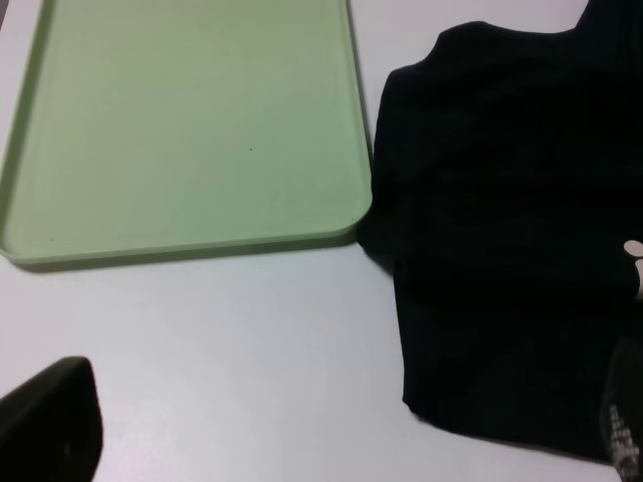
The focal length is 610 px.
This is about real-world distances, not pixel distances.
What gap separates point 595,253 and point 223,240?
23.3cm

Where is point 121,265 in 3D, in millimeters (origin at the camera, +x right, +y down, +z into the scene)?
(-133, 19, 410)

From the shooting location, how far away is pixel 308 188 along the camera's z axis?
0.43 meters

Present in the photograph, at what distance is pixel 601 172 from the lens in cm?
41.1

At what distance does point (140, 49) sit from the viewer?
51.6 centimetres

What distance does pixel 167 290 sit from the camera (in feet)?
1.31

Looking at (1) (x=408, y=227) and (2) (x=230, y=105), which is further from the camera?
(2) (x=230, y=105)

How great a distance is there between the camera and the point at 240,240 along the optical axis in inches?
15.83

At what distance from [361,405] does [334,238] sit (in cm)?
11.3

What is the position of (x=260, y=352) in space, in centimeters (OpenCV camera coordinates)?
(-3.6, 7.0, 37.3)

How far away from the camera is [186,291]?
39.7 cm

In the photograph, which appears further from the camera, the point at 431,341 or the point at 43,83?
the point at 43,83

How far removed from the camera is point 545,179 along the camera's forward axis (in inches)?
16.24

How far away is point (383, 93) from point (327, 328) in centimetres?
19.4

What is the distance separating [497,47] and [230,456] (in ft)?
1.16

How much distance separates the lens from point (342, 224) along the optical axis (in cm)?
41.1

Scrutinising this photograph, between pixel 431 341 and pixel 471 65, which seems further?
pixel 471 65

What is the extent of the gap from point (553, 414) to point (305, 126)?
0.26m

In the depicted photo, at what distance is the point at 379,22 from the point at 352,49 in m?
0.05

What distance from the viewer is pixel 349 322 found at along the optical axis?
0.38 metres

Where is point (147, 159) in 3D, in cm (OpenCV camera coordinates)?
(-12.8, -5.8, 45.4)
